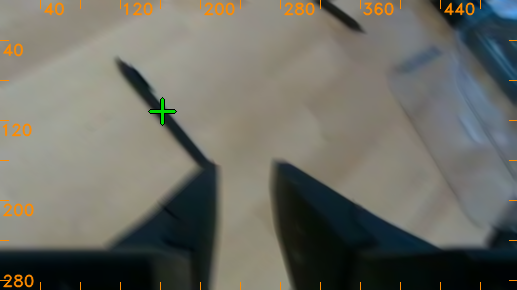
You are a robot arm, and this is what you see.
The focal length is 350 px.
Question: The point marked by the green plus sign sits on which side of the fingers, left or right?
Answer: Left

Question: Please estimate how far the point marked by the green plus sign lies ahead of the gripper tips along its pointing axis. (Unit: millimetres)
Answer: 231mm

